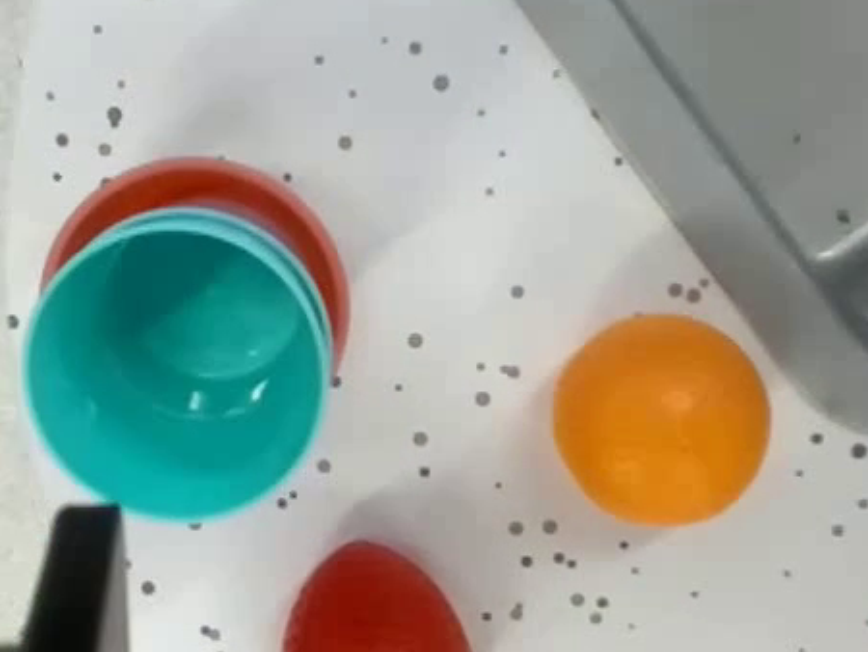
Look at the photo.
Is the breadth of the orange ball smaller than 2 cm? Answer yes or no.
No.
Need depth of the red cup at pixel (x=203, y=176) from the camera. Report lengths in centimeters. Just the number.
27.1
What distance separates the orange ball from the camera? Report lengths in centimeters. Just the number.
26.8
